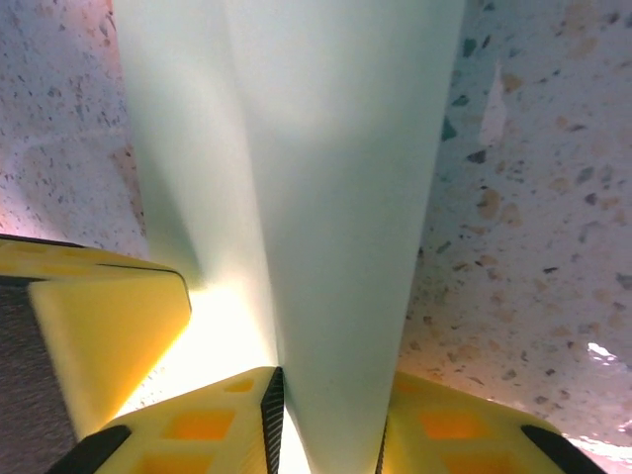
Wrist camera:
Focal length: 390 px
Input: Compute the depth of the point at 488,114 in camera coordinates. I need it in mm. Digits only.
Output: 63
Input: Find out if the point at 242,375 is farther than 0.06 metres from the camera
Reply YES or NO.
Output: YES
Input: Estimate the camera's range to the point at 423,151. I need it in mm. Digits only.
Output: 68
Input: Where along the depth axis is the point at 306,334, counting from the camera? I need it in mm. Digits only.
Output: 90
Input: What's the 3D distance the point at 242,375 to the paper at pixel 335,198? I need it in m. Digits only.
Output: 0.043
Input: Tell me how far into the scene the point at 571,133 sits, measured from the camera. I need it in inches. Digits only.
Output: 2.3
